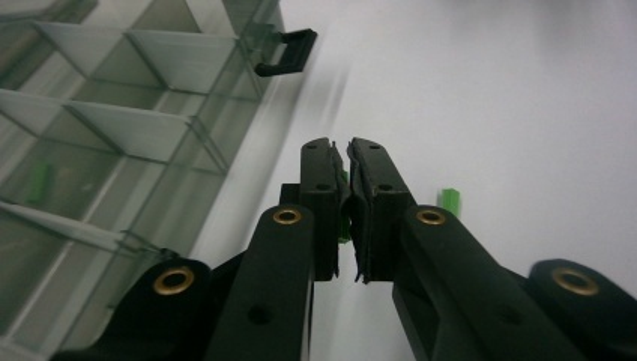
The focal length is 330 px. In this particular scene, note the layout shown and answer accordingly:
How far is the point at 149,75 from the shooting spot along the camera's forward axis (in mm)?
183

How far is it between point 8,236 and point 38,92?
10.5cm

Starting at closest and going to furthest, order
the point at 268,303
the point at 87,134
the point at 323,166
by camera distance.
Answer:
the point at 268,303 → the point at 323,166 → the point at 87,134

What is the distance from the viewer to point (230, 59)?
0.459ft

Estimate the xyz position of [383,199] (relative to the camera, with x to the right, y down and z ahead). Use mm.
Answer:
(16, 5, 80)

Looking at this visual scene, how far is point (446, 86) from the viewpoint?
0.172 meters

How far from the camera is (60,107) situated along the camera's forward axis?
0.472ft

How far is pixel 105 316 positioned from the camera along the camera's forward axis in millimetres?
99

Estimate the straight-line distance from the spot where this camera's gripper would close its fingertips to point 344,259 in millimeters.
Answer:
45

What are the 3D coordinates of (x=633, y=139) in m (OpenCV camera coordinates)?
(0.140, -0.018, 0.144)

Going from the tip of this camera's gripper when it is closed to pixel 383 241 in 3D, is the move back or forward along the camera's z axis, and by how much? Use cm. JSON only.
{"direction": "back", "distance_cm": 2.4}

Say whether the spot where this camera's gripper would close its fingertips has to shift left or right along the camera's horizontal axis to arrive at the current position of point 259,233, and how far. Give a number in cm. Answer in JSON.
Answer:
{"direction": "left", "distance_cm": 1.7}

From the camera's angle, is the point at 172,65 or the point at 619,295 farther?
the point at 172,65

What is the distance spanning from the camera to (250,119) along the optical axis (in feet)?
0.562

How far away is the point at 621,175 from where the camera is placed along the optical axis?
0.447ft

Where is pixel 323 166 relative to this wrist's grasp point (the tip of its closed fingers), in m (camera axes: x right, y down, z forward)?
(-0.003, 0.001, -0.013)

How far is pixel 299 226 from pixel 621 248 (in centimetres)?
12.9

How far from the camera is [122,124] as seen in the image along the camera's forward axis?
144mm

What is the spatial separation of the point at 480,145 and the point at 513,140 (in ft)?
0.050

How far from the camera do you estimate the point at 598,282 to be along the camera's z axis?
58mm

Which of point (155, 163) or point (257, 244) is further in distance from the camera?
point (155, 163)

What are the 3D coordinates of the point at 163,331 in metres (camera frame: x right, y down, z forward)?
(-0.023, 0.023, 0.049)

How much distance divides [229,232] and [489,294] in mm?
116

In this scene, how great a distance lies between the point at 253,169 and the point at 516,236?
119 mm

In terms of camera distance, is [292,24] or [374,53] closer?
[374,53]

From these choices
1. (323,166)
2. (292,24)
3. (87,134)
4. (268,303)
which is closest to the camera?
(268,303)

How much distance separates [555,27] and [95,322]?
25.4 centimetres
